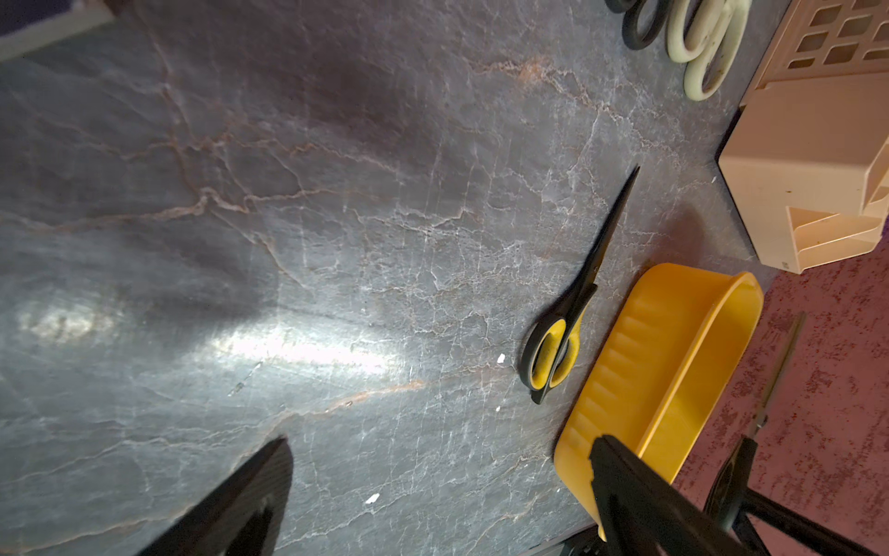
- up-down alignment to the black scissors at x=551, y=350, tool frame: 2.4 inches down
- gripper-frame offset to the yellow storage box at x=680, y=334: 7.2 inches to the right, 2.2 inches down, 5.1 inches forward
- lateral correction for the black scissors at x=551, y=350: right
